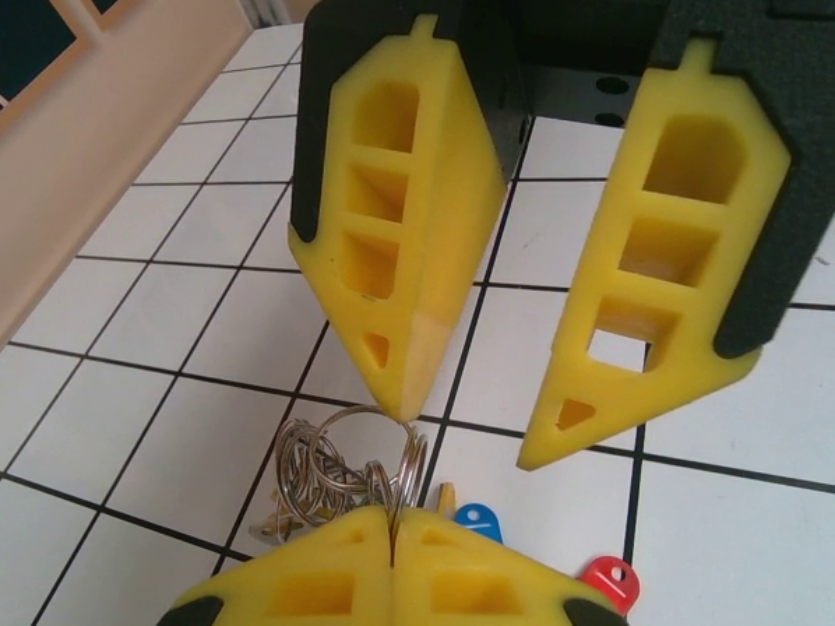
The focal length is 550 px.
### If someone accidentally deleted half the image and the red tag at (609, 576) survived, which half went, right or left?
left

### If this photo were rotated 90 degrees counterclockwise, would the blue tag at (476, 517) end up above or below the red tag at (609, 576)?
below

